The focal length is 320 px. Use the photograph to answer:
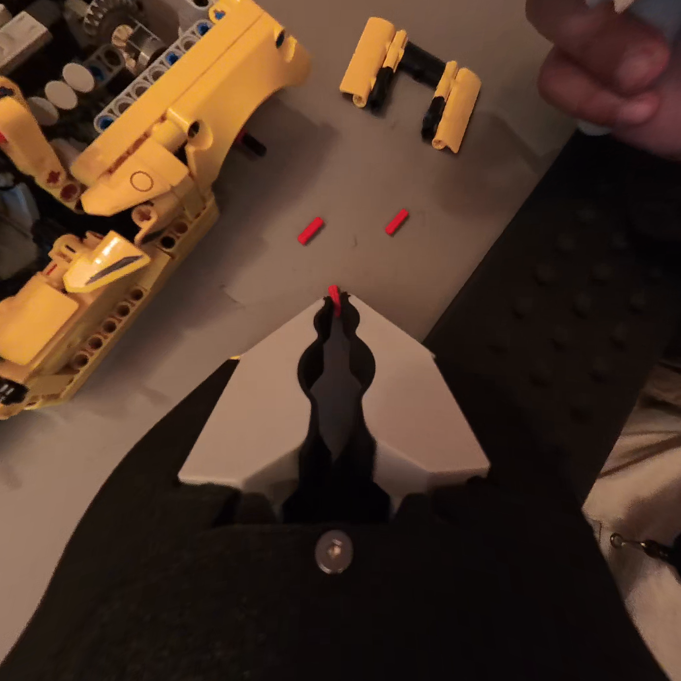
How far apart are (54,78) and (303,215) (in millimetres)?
97

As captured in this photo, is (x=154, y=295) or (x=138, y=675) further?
(x=154, y=295)

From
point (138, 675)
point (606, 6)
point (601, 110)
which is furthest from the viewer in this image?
point (601, 110)

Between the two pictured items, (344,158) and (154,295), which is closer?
(154,295)

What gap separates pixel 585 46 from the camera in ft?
0.377

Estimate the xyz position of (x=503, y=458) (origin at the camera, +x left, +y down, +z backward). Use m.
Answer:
(-0.034, 0.025, -0.069)

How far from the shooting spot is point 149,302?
138 millimetres

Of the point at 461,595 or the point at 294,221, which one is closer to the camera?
the point at 461,595

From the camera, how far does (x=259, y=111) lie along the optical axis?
0.502ft

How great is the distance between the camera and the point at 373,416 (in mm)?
78

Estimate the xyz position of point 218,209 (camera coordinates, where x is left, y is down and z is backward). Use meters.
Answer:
(0.057, -0.062, -0.147)

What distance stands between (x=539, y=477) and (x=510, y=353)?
0.096 m

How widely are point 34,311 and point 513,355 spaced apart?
0.181m

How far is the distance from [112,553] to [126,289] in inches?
3.96

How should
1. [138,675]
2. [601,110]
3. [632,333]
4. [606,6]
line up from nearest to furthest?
[138,675] → [606,6] → [601,110] → [632,333]

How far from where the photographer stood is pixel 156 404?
0.449ft

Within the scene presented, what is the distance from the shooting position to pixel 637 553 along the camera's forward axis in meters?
0.155

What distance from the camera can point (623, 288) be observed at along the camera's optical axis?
0.162 m

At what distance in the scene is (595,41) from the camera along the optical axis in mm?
112

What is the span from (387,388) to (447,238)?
0.119 meters

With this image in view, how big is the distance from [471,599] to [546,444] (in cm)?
12.5

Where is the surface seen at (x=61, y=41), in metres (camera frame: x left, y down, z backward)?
(0.092, -0.098, -0.101)

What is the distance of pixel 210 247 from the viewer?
145mm
